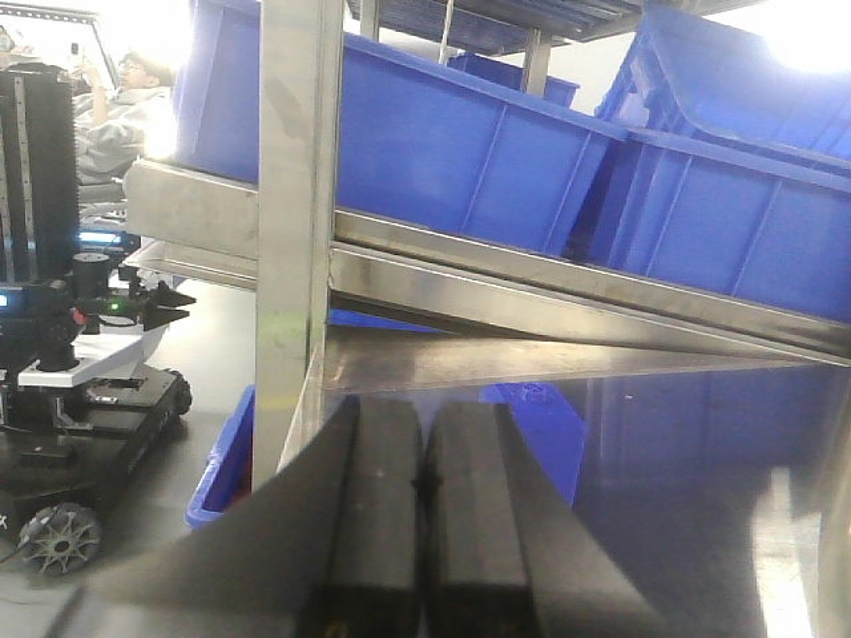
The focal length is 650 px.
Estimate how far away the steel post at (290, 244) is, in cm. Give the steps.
Physical size ≈ 6.1 cm
Edge pixels: (258, 243), (329, 246)
Apparent size = sqrt((329 - 258)^2 + (246 - 243)^2) = 71 px
Distance = focal length * physical size / apparent size = 650 * 6.1 / 71 = 55.8 cm
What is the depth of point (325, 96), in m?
0.548
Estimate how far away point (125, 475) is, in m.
1.470
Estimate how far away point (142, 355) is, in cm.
143.3
